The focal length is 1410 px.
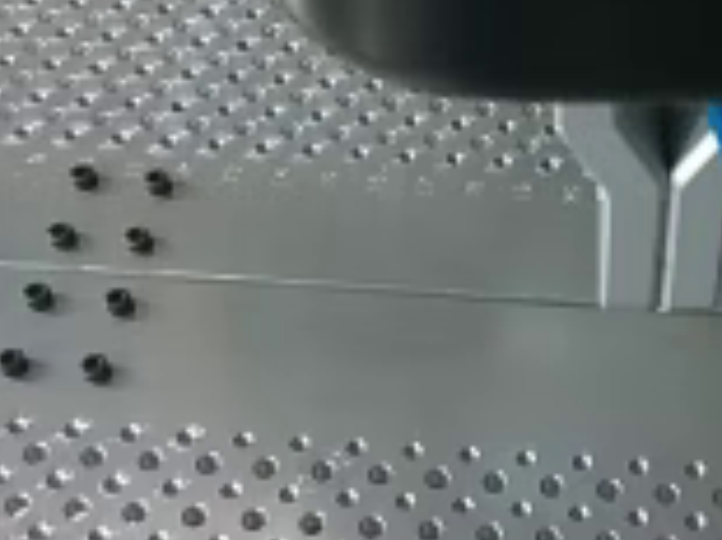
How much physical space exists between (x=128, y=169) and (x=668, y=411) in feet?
0.804

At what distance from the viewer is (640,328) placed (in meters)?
0.529

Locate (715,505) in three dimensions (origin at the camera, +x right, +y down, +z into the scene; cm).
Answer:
(12.2, 8.2, 48.1)

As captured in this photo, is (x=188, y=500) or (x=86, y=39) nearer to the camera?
(x=188, y=500)

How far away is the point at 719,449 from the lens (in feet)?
1.623

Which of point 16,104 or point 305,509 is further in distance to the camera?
point 16,104

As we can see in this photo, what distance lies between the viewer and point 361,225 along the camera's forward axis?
1.876 ft

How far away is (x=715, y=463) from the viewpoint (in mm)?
491

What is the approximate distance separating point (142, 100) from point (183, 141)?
3.2cm

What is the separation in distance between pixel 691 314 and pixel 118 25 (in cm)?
29.6

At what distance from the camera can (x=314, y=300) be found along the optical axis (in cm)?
55.1

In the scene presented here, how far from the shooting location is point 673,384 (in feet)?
1.684

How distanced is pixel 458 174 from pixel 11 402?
0.631 feet

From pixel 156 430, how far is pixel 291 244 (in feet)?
0.307

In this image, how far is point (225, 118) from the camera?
615 mm

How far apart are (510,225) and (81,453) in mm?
182

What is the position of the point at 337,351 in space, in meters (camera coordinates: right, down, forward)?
(-0.008, 0.030, 0.535)

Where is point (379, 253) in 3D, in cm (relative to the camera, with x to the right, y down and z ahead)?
(0.7, -0.6, 56.2)

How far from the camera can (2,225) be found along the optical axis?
587 mm

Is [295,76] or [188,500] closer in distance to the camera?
[188,500]

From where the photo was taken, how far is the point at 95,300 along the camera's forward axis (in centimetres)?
56.0
